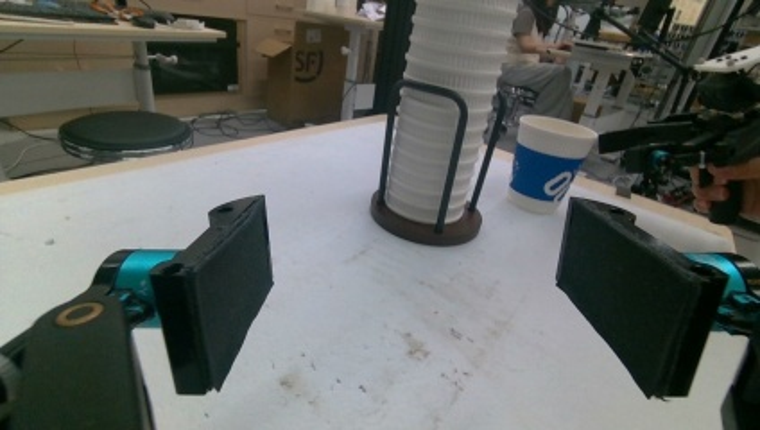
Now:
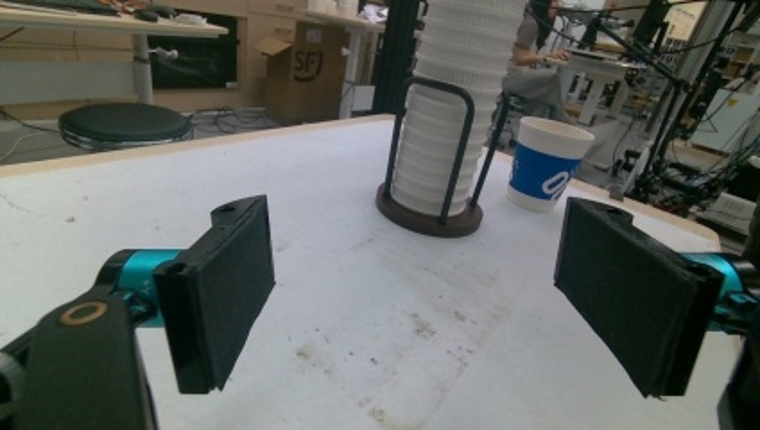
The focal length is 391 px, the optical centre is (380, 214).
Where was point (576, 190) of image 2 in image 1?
[580, 189]
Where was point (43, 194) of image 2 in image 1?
[24, 215]
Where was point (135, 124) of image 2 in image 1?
[134, 132]
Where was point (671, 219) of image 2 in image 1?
[680, 216]
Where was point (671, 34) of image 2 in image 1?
[678, 20]
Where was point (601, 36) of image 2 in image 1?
[605, 25]
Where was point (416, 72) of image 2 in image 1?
[407, 75]
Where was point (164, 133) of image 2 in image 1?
[163, 140]
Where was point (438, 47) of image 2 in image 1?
[427, 48]
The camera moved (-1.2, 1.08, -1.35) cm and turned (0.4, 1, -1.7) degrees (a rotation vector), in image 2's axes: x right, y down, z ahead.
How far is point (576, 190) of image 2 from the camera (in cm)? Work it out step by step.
In image 1: (580, 189)
Lens distortion: small
Corrected for the turn = (580, 189) rotated by (-0.4, -1, 1.7) degrees = (572, 198)
Shift in y = 198 − 190 = 8 px, too small to triangulate
Depth by eye ≈ 54.3 cm
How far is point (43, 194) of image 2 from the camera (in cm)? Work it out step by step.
In image 1: (24, 215)
Lens distortion: small
Corrected for the turn = (24, 215) rotated by (-0.4, -1, 1.7) degrees = (11, 207)
Shift in x = 11 − 43 = -32 px
Pixels from centre = 11 − 380 = -369 px
Depth = (focal length × move right − pixels from centre × move ahead) ÷ shift = (391 × (-1.2) − (-369) × (-1.35)) ÷ (-32) = (-469.2 − 498.15) ÷ (-32) = -967.35 ÷ (-32) = 30.2 cm
